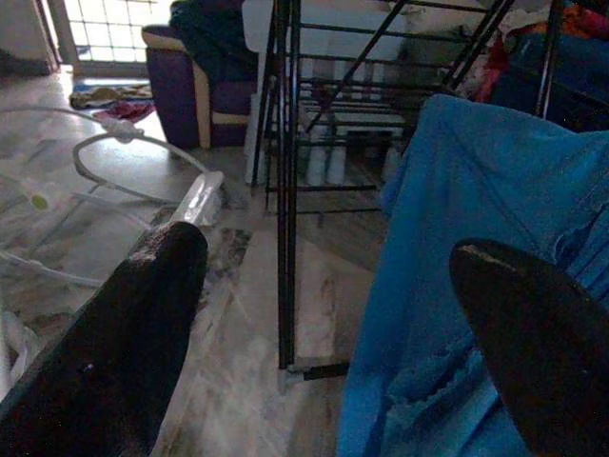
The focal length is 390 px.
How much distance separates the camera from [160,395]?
0.07m

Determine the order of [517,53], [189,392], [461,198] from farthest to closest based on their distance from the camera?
[517,53], [189,392], [461,198]

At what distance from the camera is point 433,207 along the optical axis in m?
0.41

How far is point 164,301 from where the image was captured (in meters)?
0.07

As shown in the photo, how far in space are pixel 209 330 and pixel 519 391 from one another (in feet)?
3.06

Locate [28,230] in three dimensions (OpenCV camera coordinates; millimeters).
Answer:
(-809, 9, 1113)

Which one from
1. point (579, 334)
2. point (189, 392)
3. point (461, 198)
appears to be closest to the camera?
point (579, 334)

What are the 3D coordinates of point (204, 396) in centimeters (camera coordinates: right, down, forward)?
(-21.8, 35.6, 81.2)

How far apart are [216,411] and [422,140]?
680 millimetres

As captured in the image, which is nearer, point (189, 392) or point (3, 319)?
point (3, 319)

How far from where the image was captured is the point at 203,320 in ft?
3.14

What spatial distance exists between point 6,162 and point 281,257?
119.8cm

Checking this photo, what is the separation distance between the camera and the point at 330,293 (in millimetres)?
1065

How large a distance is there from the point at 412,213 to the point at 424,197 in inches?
0.92

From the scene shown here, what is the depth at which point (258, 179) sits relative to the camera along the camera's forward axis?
56.53 inches

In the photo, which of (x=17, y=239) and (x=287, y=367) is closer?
(x=287, y=367)

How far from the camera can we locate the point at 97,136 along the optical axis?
1.13 metres

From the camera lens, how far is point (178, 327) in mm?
80

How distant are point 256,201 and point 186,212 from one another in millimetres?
390

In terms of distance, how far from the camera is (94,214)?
3.959ft

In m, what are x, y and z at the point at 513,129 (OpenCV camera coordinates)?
(0.166, -0.078, 0.309)

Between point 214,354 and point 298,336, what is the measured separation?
7.97 inches

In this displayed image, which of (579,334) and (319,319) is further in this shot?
(319,319)
